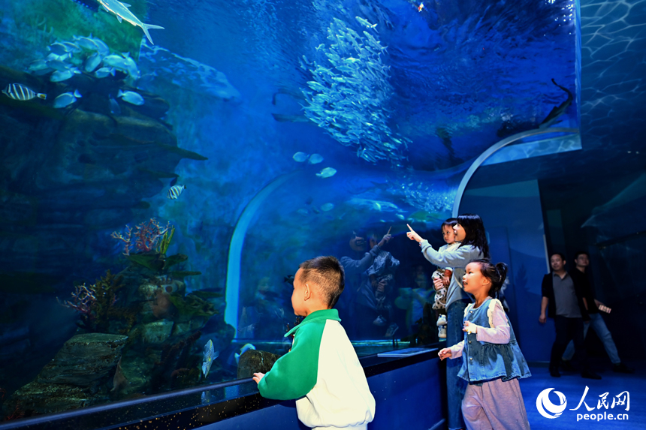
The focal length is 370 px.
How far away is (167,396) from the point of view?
1.85 metres

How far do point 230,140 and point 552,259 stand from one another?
5.91m

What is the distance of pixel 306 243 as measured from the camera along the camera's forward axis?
22.2 feet

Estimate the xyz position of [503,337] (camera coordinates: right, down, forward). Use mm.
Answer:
(1200, 814, 2475)

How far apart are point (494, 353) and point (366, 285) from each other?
3.50 metres

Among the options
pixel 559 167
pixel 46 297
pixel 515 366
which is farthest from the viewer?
pixel 559 167

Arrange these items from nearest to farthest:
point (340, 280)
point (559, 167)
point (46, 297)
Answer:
point (340, 280), point (46, 297), point (559, 167)

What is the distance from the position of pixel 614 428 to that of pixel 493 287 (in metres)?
2.01

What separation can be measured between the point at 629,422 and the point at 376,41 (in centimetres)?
462

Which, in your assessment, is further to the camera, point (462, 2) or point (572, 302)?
point (572, 302)

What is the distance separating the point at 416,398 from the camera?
306 cm

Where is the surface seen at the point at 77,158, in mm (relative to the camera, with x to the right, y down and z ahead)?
(-2966, -681, 4504)

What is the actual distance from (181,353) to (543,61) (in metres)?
5.77

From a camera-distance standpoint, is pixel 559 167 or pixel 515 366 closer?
pixel 515 366

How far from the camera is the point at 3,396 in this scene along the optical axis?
3543 millimetres

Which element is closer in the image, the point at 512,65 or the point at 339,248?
the point at 512,65

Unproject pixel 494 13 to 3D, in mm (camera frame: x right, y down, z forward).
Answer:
(1785, -2094, 3873)

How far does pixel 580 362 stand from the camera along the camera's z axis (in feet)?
19.0

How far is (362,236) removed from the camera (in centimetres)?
638

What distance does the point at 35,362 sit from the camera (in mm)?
4137

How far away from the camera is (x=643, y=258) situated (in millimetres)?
7766

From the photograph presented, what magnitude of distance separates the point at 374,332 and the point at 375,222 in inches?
73.2

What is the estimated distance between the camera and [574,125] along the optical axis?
669 cm
